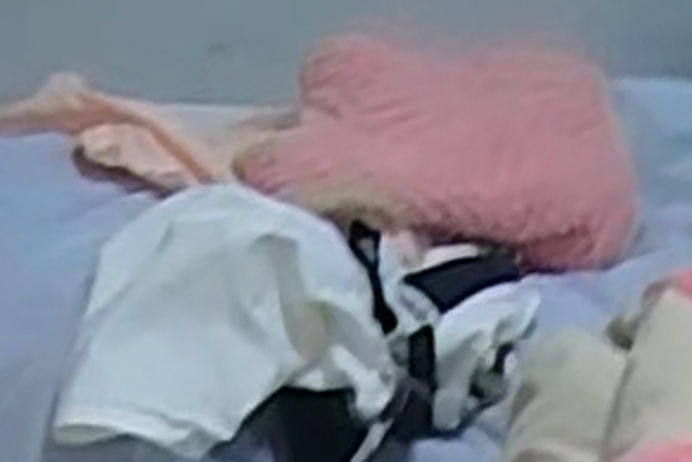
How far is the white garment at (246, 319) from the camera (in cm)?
99.0
